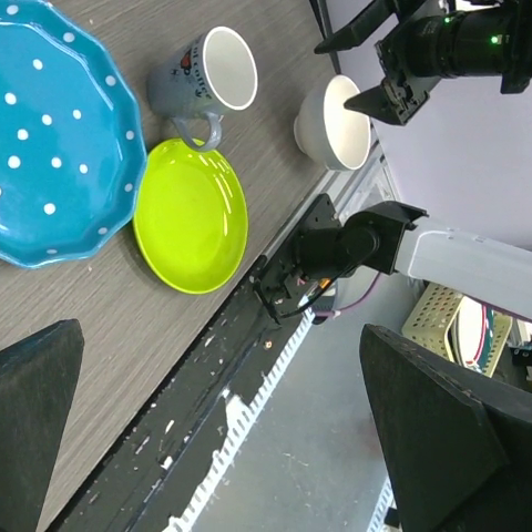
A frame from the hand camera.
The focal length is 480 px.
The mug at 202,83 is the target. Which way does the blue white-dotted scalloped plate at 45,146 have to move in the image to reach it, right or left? Right.
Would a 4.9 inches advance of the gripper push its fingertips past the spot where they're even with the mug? No.
